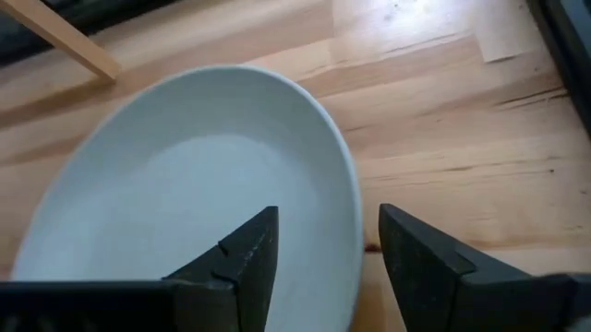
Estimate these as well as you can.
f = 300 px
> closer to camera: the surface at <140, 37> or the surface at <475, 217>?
the surface at <475, 217>
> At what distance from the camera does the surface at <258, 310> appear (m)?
about 0.076 m
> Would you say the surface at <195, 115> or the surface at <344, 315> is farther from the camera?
the surface at <195, 115>
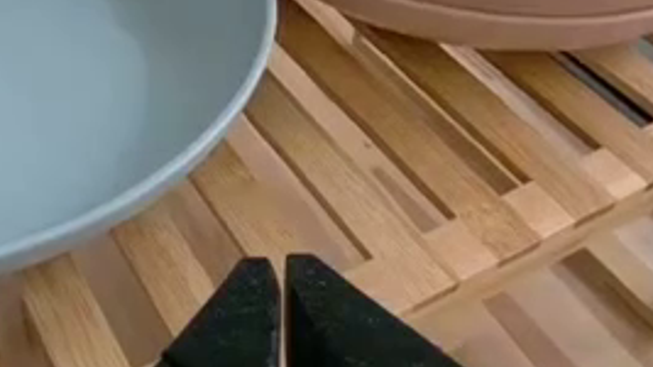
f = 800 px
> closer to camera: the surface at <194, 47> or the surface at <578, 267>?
the surface at <194, 47>
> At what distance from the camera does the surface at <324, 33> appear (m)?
about 0.268 m
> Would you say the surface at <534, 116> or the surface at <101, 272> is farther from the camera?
the surface at <534, 116>
